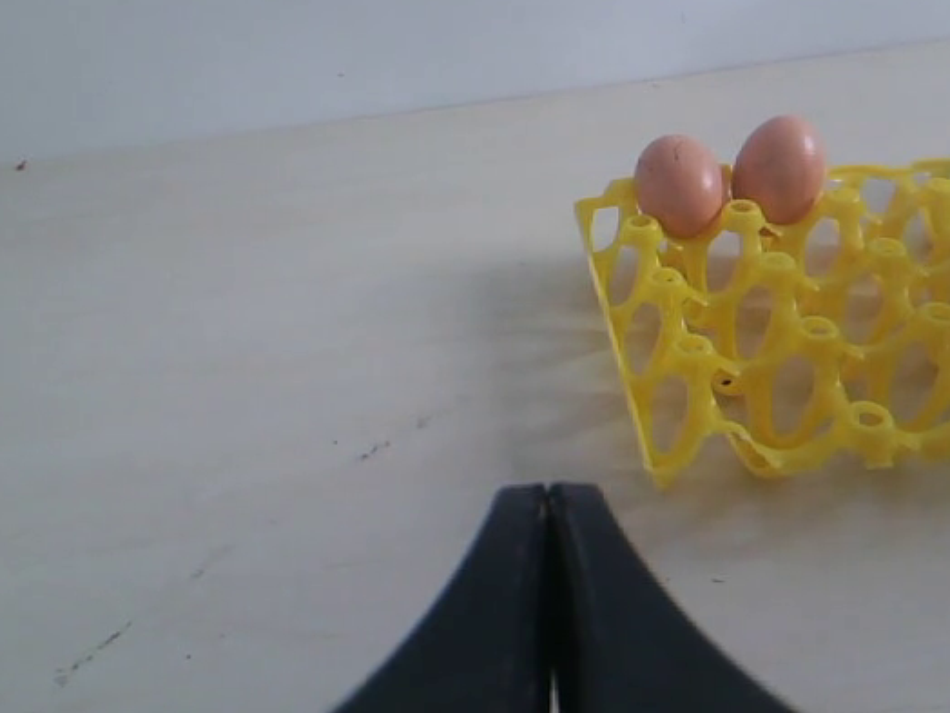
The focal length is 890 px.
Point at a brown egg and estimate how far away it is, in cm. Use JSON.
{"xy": [780, 167], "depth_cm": 41.4}
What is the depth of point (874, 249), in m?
0.40
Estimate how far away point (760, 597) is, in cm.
30.3
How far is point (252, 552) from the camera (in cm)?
33.3
